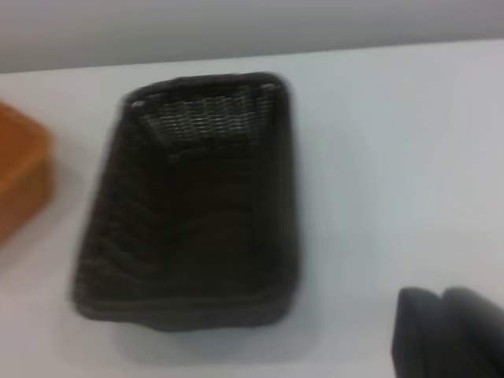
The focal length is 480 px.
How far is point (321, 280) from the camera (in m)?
0.466
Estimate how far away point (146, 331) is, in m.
0.465
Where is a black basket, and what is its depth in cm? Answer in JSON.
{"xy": [190, 248], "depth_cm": 50.5}
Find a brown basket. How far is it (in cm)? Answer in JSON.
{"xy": [25, 161], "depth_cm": 50.4}
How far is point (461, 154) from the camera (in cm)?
52.5
